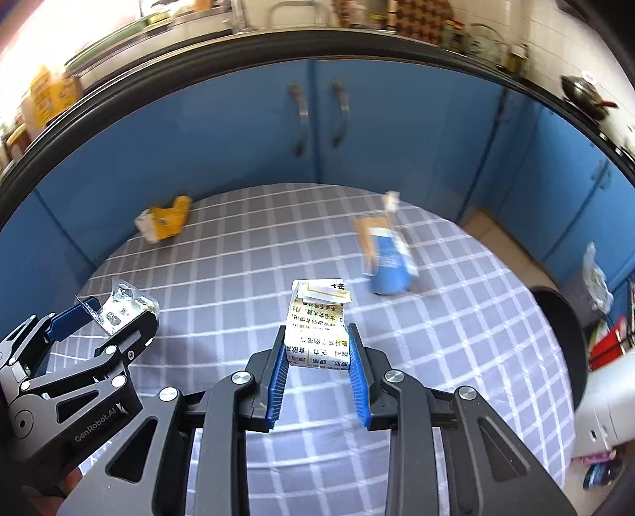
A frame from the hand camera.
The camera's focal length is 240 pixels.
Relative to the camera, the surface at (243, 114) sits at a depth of 23.6 centimeters.
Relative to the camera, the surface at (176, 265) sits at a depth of 21.4 centimeters.
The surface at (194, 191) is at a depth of 27.1 centimeters.
